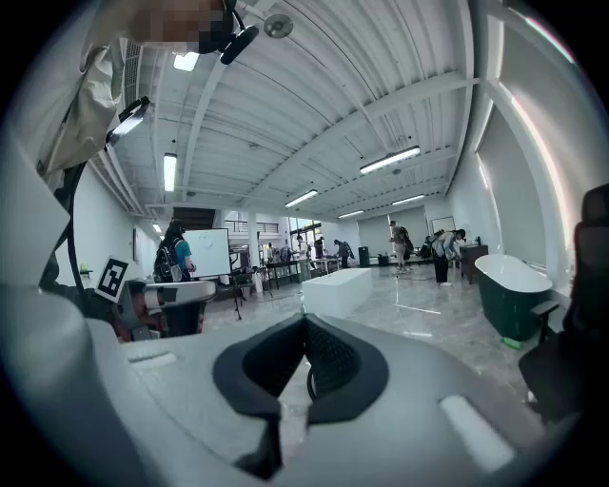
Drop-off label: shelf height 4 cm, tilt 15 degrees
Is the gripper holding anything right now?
No, nothing can be seen held between the gripper's dark jaws.

I'd like the distance from the camera to the white counter at (336, 289). Use centimetres.
I'd say 196 cm.

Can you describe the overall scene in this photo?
This is a fisheye view of a large, bright indoor space with a white ribbed ceiling, long strip lights and a shiny grey floor. Several people are standing or bending around tables in the background, and a person with a backpack stands near a whiteboard on the left. A white rectangular block sits in the middle of the floor, with a dark green tub that is white inside on the right.

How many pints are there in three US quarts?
There are six US pints in three US quarts.

How far off is the spot at pixel (283, 155) from whoever took this picture (centimetres)?
Estimated at 246 cm.

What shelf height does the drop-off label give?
The label gives a shelf height of 4 cm.

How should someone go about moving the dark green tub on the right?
It is likely heavy and awkward, so have two or more people lift it from underneath rather than dragging it across the shiny floor.

I want the one farther from the camera, the spot at pixel (421, 281) or the spot at pixel (224, 324).
The farther one is the spot at pixel (421, 281).

Okay, how far behind the spot at pixel (315, 298) does the spot at pixel (230, 189) sit (centimetres)?
The spot at pixel (230, 189) sits 115 cm further back.

